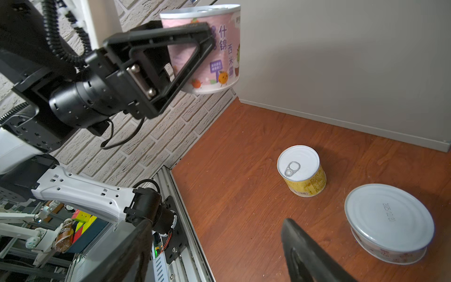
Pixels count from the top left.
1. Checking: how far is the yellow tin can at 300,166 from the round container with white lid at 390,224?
That's roughly 12.8 cm.
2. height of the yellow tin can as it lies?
It's 6.3 cm tall.
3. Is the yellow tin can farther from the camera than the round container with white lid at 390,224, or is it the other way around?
I'd go with the yellow tin can.
